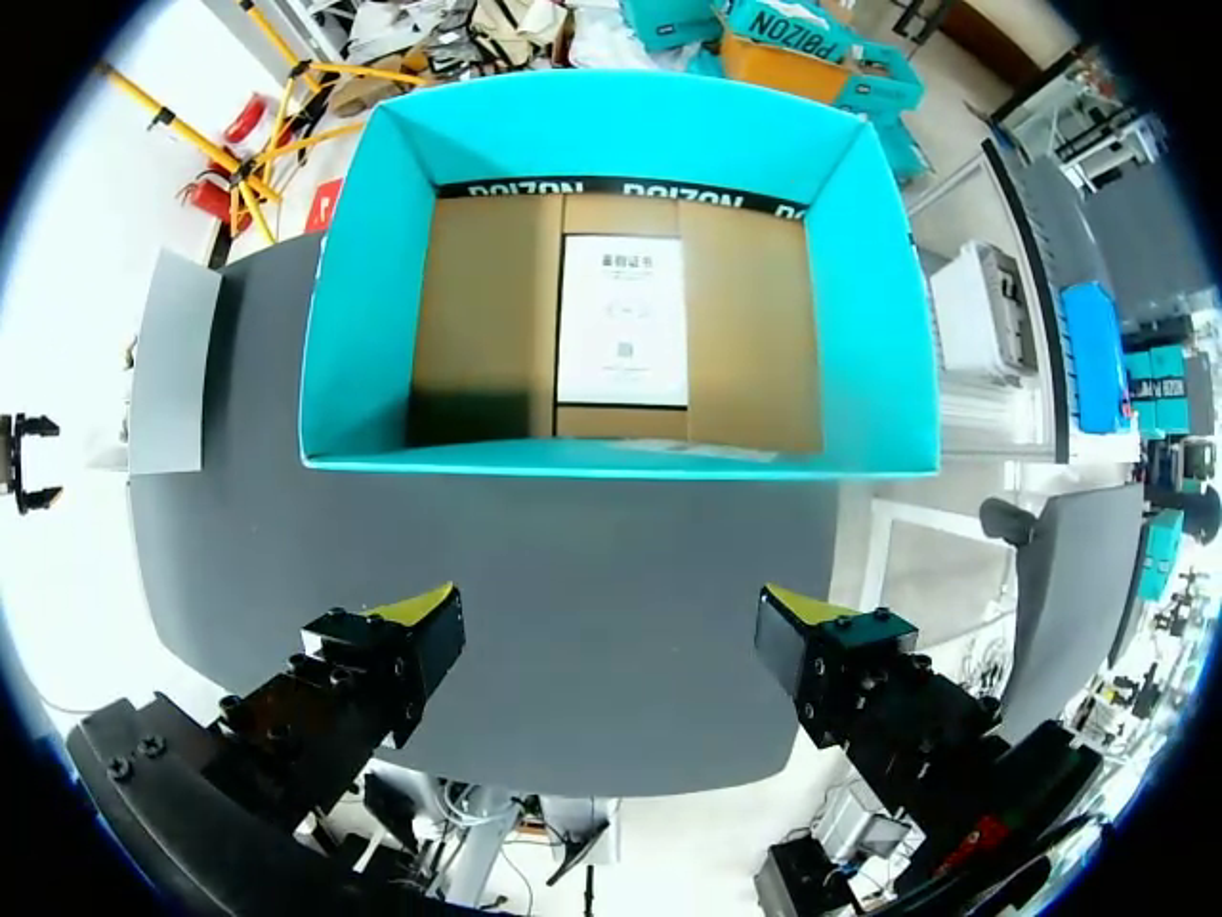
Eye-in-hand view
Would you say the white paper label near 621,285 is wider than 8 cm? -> Yes
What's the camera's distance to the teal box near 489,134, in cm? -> Roughly 25.3 cm
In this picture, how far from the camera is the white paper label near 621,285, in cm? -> Roughly 34.8 cm
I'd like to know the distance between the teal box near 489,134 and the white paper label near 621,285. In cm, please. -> Roughly 18.9 cm
